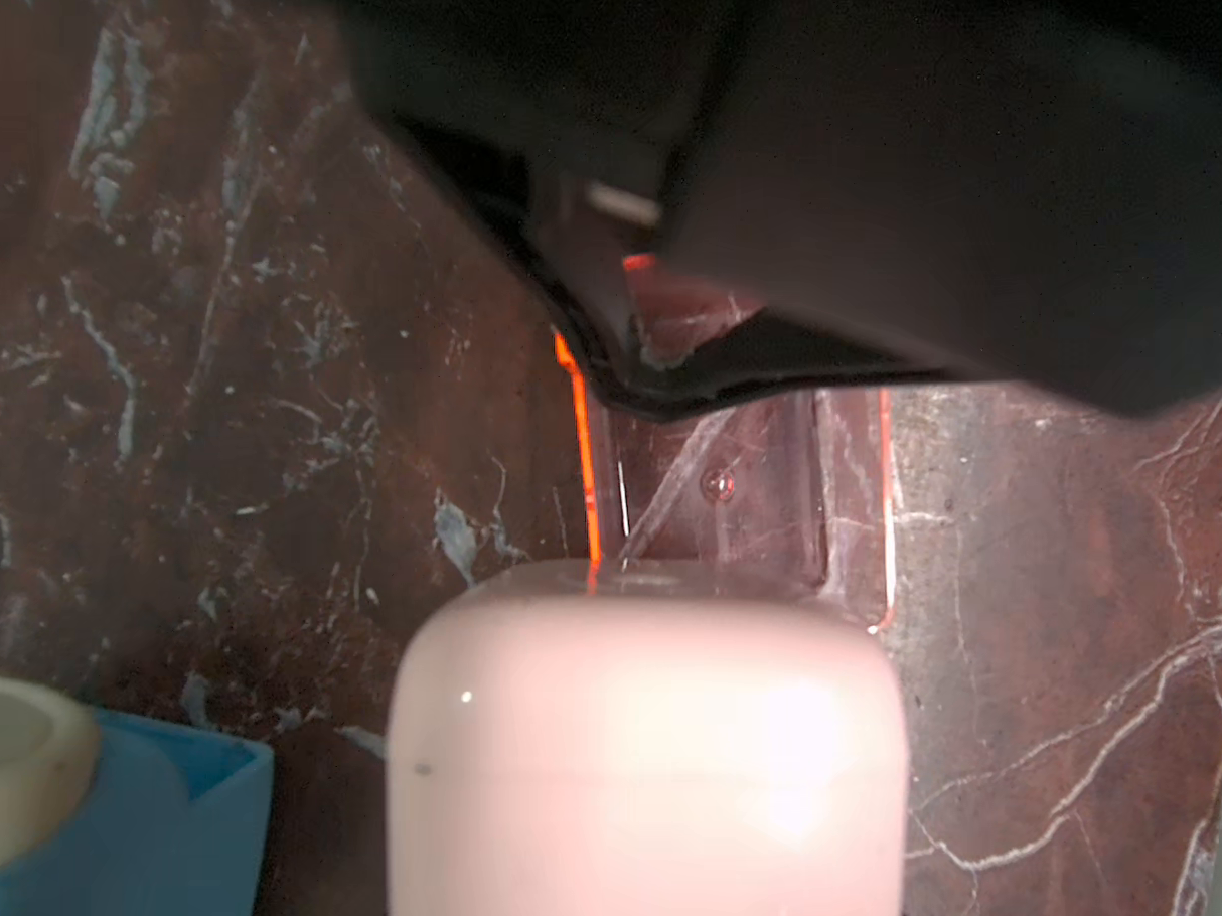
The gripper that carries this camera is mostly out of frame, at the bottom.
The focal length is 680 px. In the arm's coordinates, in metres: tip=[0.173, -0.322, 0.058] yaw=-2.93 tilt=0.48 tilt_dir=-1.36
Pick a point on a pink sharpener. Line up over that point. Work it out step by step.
Pink sharpener: pixel (646, 807)
Going straight down, the gripper lands at: (639, 901)
Offset right in the image ~ 0.000 m
Offset up in the image ~ 0.025 m
Image right, in the arm's axes = (cos(yaw), sin(yaw)) = (cos(-2.93), sin(-2.93)) = (-0.978, -0.210)
Image up, in the arm's axes = (-sin(yaw), cos(yaw)) = (0.210, -0.978)
Move = offset right * image right + offset up * image up = 0.000 * (-0.978, -0.210) + 0.025 * (0.210, -0.978) = (0.005, -0.024) m
New position = tip + move = (0.173, -0.322) + (0.005, -0.024) = (0.178, -0.346) m
Length of the move = sqrt(0.005**2 + (-0.024)**2) = 0.025 m
Lined up before the move (within 0.02 m)? 0.025 >= 0.02, so no
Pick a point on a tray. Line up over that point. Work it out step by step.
Tray: pixel (742, 485)
Going straight down, the gripper lands at: (639, 901)
Offset right in the image ~ 0.021 m
Offset up in the image ~ 0.057 m
Image right, in the arm's axes = (cos(yaw), sin(yaw)) = (cos(-2.93), sin(-2.93)) = (-0.978, -0.210)
Image up, in the arm's axes = (-sin(yaw), cos(yaw)) = (0.210, -0.978)
Move = offset right * image right + offset up * image up = 0.021 * (-0.978, -0.210) + 0.057 * (0.210, -0.978) = (-0.009, -0.060) m
New position = tip + move = (0.173, -0.322) + (-0.009, -0.060) = (0.164, -0.382) m
Length of the move = sqrt((-0.009)**2 + (-0.060)**2) = 0.061 m
Lined up before the move (within 0.02 m)? 0.061 >= 0.02, so no
